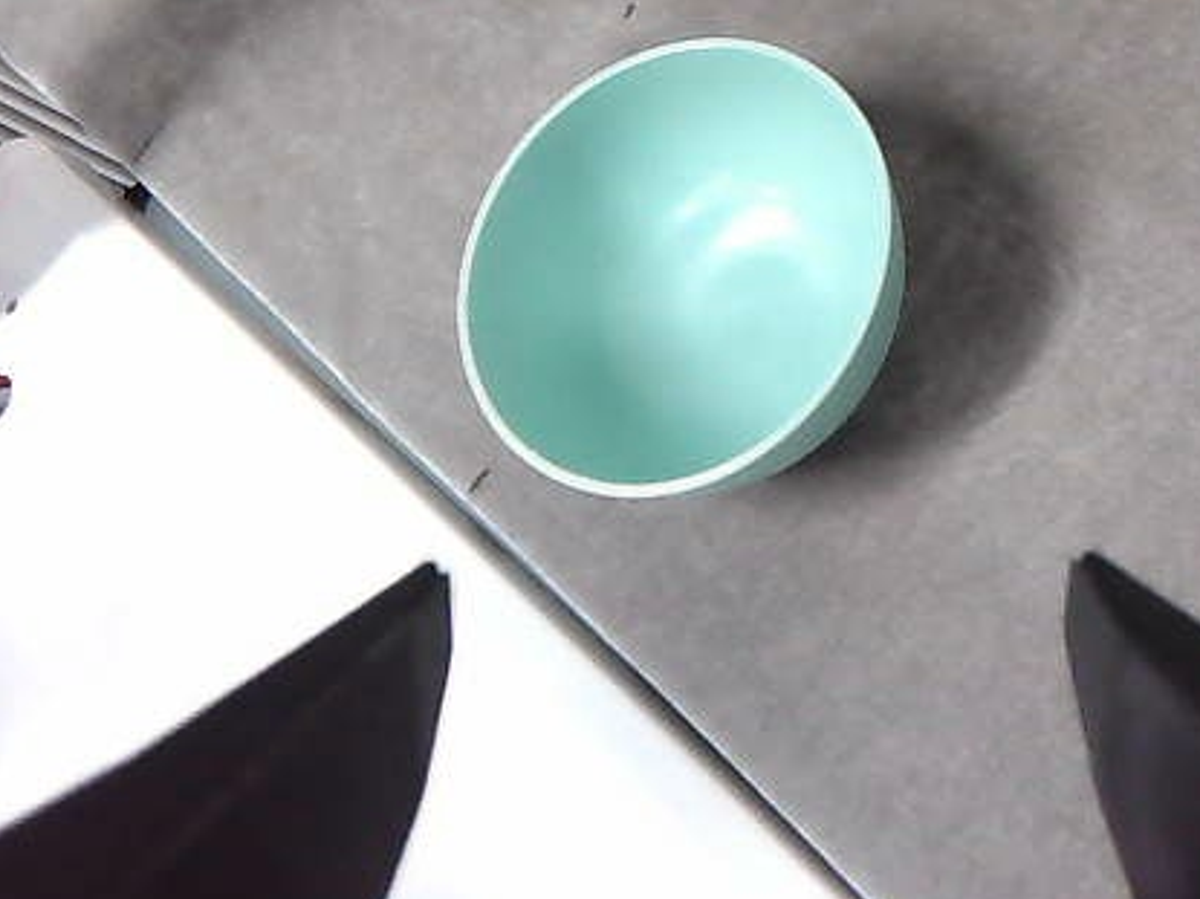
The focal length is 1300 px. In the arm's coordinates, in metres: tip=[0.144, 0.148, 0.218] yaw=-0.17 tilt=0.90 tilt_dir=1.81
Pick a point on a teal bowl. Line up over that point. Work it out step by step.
Teal bowl: at (678, 264)
Going straight down, the gripper lands at: (1162, 775)
Offset right in the image ≈ -0.117 m
Offset up in the image ≈ 0.140 m
Image right, in the arm's axes = (cos(yaw), sin(yaw)) = (cos(-0.17), sin(-0.17)) = (0.986, -0.169)
Image up, in the arm's axes = (-sin(yaw), cos(yaw)) = (0.169, 0.986)
Move = offset right × image right + offset up × image up = -0.117 × (0.986, -0.169) + 0.140 × (0.169, 0.986) = (-0.092, 0.158) m
Target = tip + move = (0.144, 0.148) + (-0.092, 0.158) = (0.052, 0.306) m
Distance to move = √((-0.092)² + 0.158²) = 0.183 m
Already lined up (within 0.02 m)? 0.183 ≥ 0.02, so no
